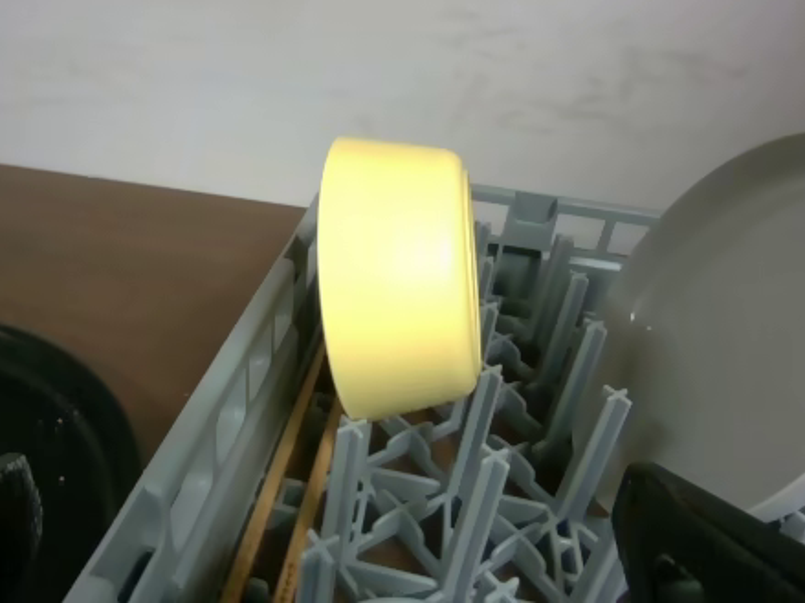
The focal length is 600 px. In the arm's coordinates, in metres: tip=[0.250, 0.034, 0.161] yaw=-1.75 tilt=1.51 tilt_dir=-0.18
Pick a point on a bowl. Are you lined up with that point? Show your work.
Bowl: at (400, 274)
Where the gripper would land if lowered vertically: below the picture
Gap right in the picture ≈ 0.030 m
Gap up in the picture ≈ 0.123 m
Picture right, in the arm's axes = (cos(yaw), sin(yaw)) = (cos(-1.75), sin(-1.75)) = (-0.178, -0.984)
Picture up, in the arm's axes = (-sin(yaw), cos(yaw)) = (0.984, -0.178)
Move = gap right × picture right + gap up × picture up = 0.030 × (-0.178, -0.984) + 0.123 × (0.984, -0.178) = (0.116, -0.051) m
Goal = tip + move = (0.250, 0.034) + (0.116, -0.051) = (0.366, -0.017) m
Length of the move = √(0.116² + (-0.051)²) = 0.127 m
Lined up (within 0.02 m)? 0.127 ≥ 0.02, so no
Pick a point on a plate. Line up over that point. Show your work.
Plate: at (782, 312)
Where the gripper would land if lowered vertically: below the picture
Gap right in the picture ≈ 0.200 m
Gap up in the picture ≈ 0.148 m
Picture right, in the arm's axes = (cos(yaw), sin(yaw)) = (cos(-1.75), sin(-1.75)) = (-0.178, -0.984)
Picture up, in the arm's axes = (-sin(yaw), cos(yaw)) = (0.984, -0.178)
Move = gap right × picture right + gap up × picture up = 0.200 × (-0.178, -0.984) + 0.148 × (0.984, -0.178) = (0.110, -0.223) m
Goal = tip + move = (0.250, 0.034) + (0.110, -0.223) = (0.360, -0.189) m
Length of the move = √(0.110² + (-0.223)²) = 0.249 m
Lined up already (within 0.02 m)? 0.249 ≥ 0.02, so no
